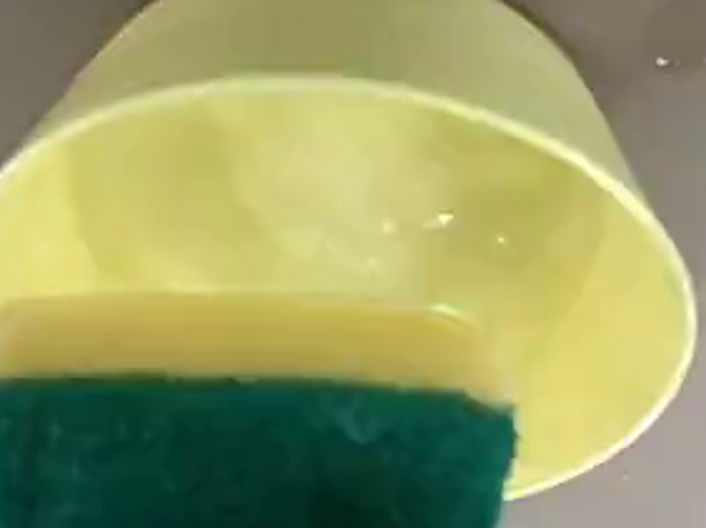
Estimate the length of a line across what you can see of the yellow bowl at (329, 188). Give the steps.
Actual span ≈ 9.1 cm
Opposite edges: (54, 109), (692, 298)
Apparent span = √((692 - 54)² + (298 - 109)²) = 665 px
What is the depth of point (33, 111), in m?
0.180
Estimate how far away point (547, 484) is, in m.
0.184
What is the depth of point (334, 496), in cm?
10.7
